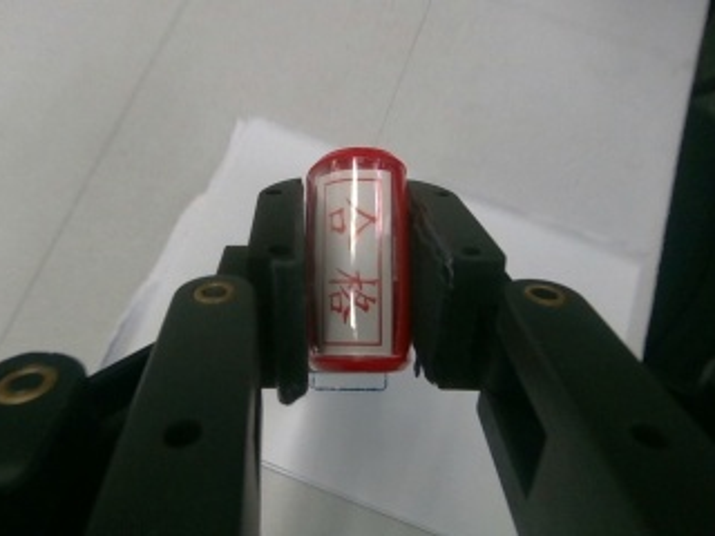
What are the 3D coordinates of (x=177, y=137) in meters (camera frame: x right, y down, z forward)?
(-0.066, -0.048, 0.172)

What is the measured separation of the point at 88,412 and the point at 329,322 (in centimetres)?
5.1

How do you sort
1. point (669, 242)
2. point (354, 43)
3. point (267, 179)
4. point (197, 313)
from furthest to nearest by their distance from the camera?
point (669, 242), point (354, 43), point (267, 179), point (197, 313)

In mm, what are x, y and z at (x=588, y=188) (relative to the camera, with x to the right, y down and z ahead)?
(84, -29, 183)

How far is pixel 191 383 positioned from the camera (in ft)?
0.198

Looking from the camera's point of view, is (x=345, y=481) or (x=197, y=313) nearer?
(x=197, y=313)

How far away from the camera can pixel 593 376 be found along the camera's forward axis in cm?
6.5

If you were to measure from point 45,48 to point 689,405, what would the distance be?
221 millimetres

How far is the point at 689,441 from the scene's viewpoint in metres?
0.056

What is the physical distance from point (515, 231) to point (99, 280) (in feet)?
0.470

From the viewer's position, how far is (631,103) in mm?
195

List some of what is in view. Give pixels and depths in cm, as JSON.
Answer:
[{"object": "stamp", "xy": [356, 266], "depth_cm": 10.3}, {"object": "paper", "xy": [423, 445], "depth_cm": 15.2}]

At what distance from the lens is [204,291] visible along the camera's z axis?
0.263 ft

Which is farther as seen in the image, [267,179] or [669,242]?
[669,242]

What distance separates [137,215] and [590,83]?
179 millimetres

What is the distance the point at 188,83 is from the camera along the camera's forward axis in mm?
177

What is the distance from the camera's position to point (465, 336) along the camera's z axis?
90 millimetres

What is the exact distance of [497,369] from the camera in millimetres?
85
